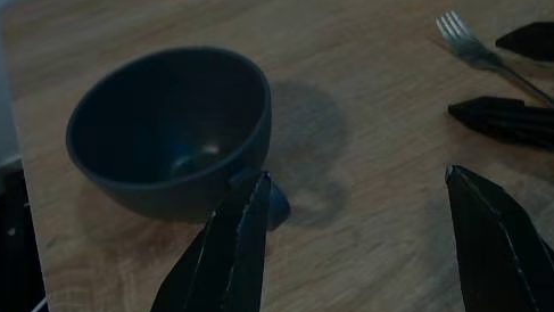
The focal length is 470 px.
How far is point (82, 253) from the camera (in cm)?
24.4
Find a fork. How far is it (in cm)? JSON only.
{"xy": [460, 40], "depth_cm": 34.4}
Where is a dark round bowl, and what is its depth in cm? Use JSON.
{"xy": [164, 131], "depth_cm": 26.1}
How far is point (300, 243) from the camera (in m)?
0.236
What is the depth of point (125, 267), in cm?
23.5
